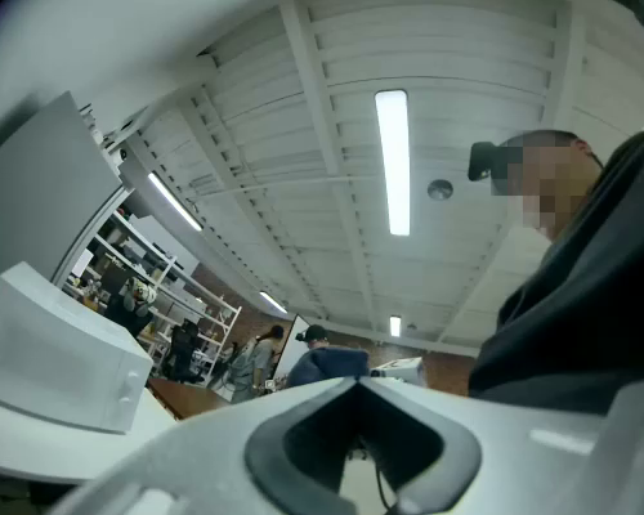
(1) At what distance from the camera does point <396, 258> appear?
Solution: approx. 2.557 meters
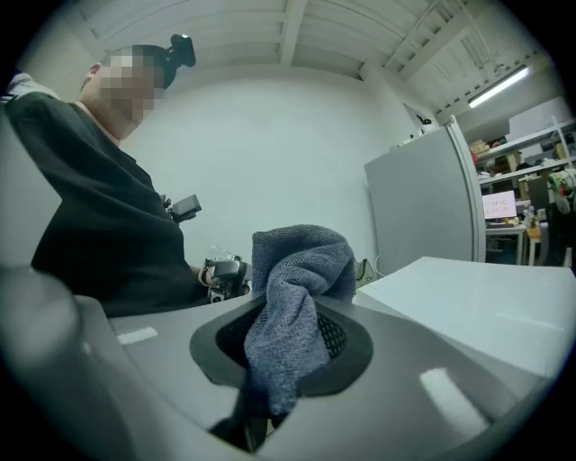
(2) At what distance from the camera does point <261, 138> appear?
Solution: approx. 0.759 meters
